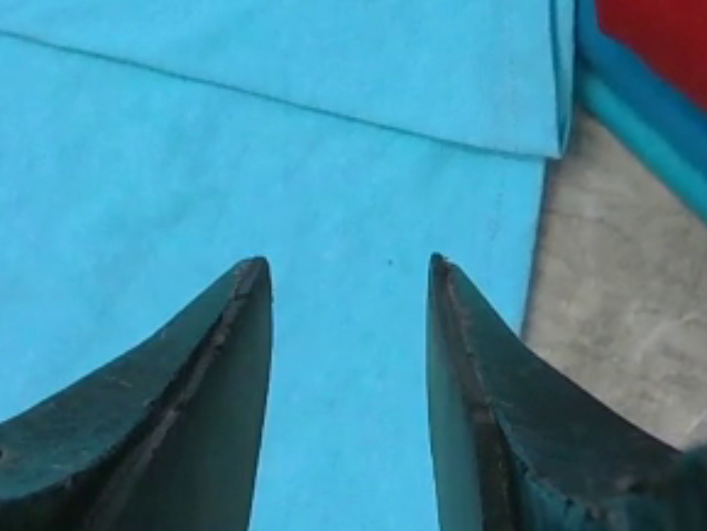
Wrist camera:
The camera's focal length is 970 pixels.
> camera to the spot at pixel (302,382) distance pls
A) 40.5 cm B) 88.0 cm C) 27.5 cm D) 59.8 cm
C)
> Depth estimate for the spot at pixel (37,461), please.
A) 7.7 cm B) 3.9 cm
A)
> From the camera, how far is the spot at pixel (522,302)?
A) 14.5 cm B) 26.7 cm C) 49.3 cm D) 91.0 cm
B)
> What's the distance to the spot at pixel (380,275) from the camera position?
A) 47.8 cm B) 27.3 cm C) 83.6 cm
B)
